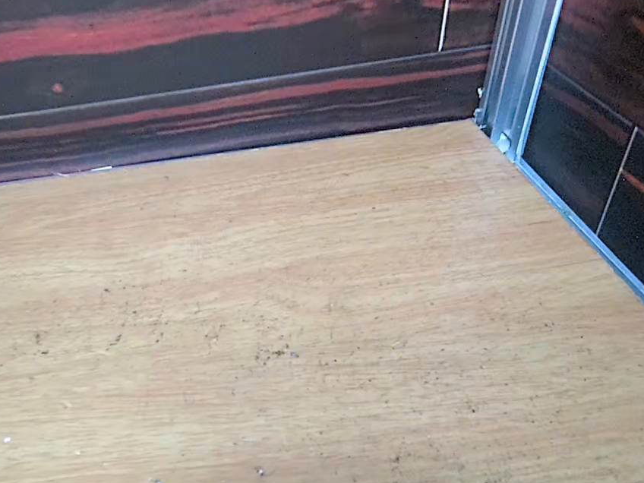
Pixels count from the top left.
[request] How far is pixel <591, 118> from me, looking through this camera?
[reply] 15.6 inches
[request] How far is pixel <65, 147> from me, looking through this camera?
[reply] 16.5 inches
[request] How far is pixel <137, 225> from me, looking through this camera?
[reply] 13.7 inches
